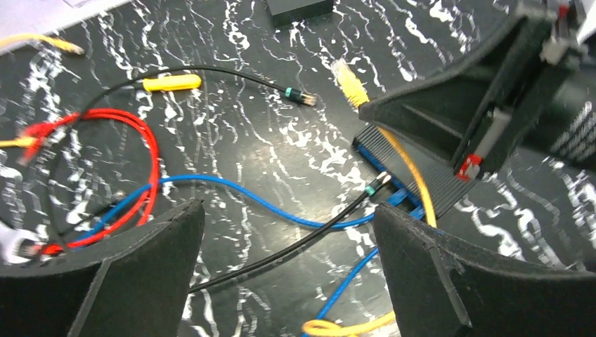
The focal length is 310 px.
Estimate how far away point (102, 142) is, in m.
0.438
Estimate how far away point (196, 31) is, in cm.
49.4
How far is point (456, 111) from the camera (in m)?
0.198
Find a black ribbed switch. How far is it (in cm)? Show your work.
Location: (288, 13)
Edge pixels: (270, 13), (327, 13)
Apparent span = 327 - 270 = 57 px
True span ≈ 9.3 cm
Depth = focal length × true span / apparent span = 310 × 9.3 / 57 = 50.6 cm
